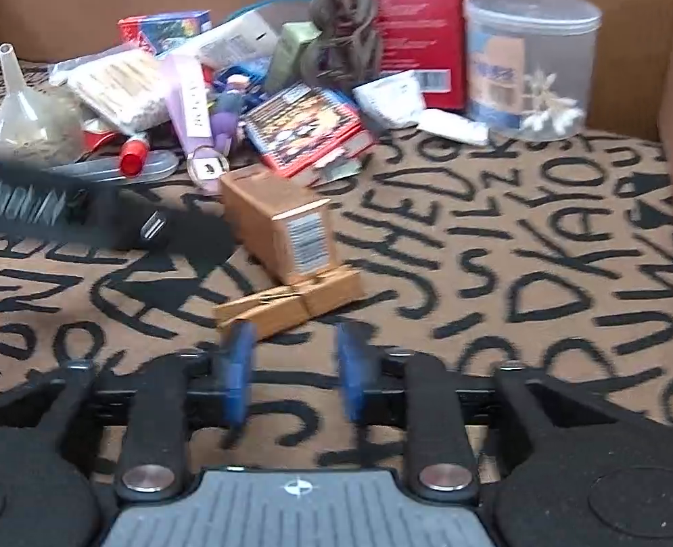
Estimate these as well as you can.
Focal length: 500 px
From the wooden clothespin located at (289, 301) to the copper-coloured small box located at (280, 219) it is 0.032 meters.
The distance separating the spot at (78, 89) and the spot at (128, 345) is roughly 0.202 meters.
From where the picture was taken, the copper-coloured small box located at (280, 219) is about 0.191 meters away.
